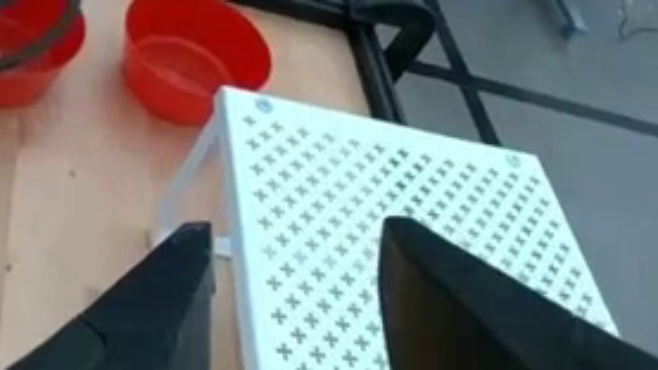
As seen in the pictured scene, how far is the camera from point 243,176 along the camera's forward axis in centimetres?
37.5

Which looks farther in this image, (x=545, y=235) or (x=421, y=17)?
(x=421, y=17)

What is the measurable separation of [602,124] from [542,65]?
279 mm

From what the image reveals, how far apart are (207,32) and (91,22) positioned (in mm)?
95

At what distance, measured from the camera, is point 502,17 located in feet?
9.486

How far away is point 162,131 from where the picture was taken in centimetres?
55.3

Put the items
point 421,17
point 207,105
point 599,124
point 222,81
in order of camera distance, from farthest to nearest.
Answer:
point 599,124, point 421,17, point 222,81, point 207,105

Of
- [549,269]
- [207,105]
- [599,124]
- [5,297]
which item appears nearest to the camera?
[5,297]

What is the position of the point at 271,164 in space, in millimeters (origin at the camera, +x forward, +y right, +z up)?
(389, -30, 11)

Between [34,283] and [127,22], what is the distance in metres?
0.215

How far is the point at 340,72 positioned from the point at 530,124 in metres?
1.914

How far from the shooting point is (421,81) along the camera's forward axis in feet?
7.789

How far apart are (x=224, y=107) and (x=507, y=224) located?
0.174 meters

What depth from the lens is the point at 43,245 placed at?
0.449 m

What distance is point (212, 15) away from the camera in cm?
61.4

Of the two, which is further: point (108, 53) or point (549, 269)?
point (108, 53)

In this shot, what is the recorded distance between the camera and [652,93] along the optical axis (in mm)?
3039

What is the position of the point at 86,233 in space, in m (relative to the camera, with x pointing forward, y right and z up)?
(0.470, -0.152, -0.031)

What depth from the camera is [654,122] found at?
2.908 meters

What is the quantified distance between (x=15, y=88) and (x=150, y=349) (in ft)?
1.505

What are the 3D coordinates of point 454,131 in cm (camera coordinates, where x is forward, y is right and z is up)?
(228.7, 35.2, 15.8)

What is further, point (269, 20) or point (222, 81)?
point (269, 20)

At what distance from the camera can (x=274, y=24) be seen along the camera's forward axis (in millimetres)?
700
